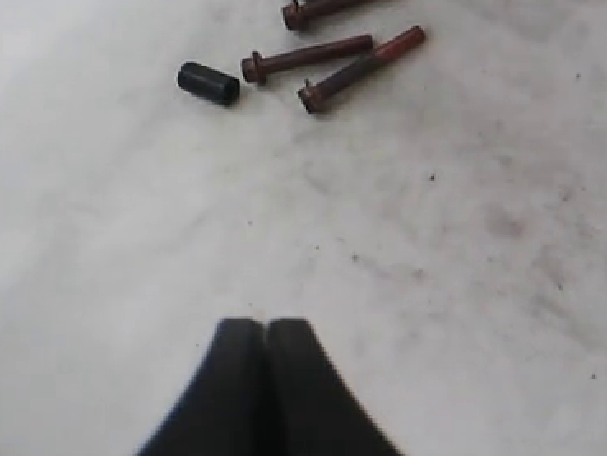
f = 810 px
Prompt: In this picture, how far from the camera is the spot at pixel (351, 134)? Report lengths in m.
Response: 0.423

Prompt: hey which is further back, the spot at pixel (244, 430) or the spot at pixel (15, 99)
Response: spot at pixel (15, 99)

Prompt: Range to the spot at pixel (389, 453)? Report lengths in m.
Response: 0.084

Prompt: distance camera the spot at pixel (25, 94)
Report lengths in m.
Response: 0.513

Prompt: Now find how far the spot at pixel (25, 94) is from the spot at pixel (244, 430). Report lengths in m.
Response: 0.473

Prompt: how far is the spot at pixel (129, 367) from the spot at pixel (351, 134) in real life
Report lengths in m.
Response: 0.170

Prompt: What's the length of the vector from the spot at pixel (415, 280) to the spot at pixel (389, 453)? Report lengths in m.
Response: 0.307

